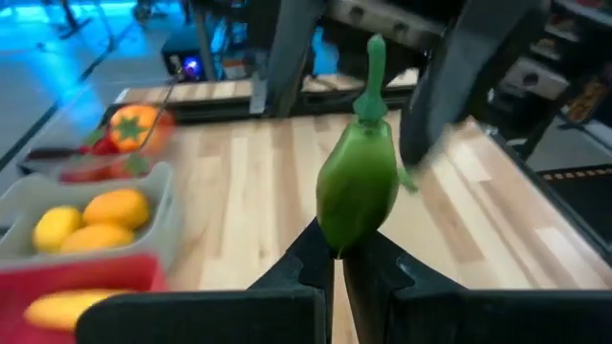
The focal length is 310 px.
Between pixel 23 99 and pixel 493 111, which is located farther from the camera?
pixel 23 99

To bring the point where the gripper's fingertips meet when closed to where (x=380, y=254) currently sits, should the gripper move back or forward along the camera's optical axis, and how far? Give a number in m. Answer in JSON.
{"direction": "back", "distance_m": 0.036}

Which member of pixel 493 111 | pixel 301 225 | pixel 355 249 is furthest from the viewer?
pixel 301 225

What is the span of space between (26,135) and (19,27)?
100.21 inches

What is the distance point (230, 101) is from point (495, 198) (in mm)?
521

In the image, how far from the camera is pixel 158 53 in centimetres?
306.0

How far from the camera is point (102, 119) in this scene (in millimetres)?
601

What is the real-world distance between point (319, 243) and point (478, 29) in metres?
0.088

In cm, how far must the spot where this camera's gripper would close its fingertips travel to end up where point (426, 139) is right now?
4.3

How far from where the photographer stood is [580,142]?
1933mm

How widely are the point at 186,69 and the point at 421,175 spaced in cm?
185.6

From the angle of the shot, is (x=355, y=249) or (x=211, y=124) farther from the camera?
(x=211, y=124)

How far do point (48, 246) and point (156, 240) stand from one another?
14.6 centimetres

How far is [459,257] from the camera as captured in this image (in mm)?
387

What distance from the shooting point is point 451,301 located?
0.121ft

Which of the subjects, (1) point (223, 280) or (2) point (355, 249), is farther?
(1) point (223, 280)

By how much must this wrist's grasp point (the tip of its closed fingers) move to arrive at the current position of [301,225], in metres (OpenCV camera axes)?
(-0.020, 0.050, 0.321)

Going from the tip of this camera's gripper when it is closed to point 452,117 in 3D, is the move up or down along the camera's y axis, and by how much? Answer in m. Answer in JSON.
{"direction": "up", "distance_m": 0.035}

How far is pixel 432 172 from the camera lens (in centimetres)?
50.5

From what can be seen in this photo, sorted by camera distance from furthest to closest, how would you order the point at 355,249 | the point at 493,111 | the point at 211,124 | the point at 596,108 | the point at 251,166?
1. the point at 596,108
2. the point at 211,124
3. the point at 251,166
4. the point at 493,111
5. the point at 355,249

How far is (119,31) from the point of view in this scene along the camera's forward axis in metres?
3.465

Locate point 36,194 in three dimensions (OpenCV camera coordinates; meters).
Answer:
(-0.353, 0.025, 0.397)

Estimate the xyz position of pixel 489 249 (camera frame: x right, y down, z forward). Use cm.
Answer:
(23.1, 9.6, 39.4)

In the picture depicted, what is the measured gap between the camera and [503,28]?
103 millimetres

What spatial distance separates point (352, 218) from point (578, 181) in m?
2.175

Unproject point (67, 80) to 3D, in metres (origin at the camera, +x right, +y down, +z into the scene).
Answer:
(-2.123, -0.831, 2.693)

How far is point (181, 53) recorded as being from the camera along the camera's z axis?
6.270ft
